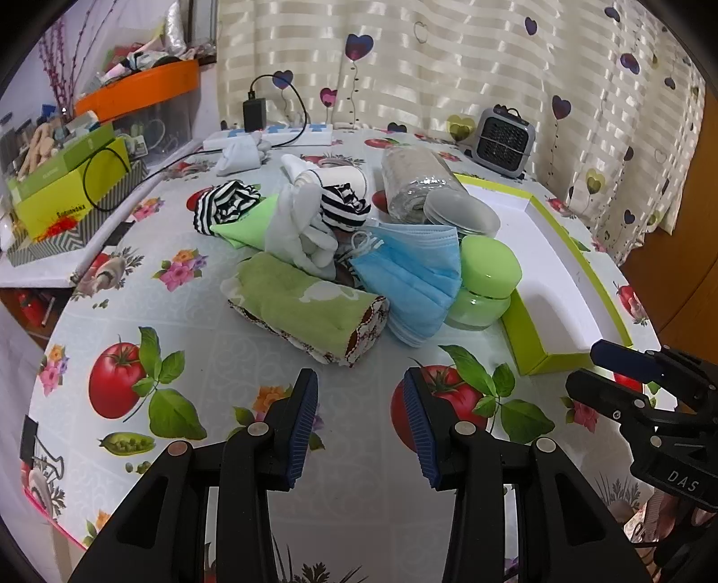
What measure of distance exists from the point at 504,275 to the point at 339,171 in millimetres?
197

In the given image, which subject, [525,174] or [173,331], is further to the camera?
[525,174]

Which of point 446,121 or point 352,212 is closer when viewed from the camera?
point 352,212

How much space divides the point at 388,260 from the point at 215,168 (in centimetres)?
31.3

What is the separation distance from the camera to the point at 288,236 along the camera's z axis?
188 millimetres

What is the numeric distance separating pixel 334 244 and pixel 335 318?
6.3 cm

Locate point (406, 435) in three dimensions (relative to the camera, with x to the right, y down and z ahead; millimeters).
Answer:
(29, 80, 154)

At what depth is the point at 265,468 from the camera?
6.5cm

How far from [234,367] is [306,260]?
0.303 feet

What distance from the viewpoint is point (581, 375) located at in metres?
0.11

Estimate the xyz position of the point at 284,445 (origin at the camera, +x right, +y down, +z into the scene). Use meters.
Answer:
(-0.022, 0.042, 0.073)

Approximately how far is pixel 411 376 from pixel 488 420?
0.320 ft

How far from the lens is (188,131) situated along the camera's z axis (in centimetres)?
47.6

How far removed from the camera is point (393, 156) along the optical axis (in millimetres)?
295

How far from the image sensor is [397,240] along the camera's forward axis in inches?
7.49

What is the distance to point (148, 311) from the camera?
0.19 metres

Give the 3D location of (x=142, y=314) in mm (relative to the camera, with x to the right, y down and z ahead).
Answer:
(-186, 8, 186)

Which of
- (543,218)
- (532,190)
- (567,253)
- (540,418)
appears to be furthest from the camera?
(532,190)

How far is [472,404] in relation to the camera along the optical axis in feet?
0.56

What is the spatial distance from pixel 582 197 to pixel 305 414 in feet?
2.77

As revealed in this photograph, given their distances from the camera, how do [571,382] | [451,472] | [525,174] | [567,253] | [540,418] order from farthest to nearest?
1. [525,174]
2. [567,253]
3. [540,418]
4. [571,382]
5. [451,472]

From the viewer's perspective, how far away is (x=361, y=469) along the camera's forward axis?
139 millimetres

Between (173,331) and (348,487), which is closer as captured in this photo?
(348,487)
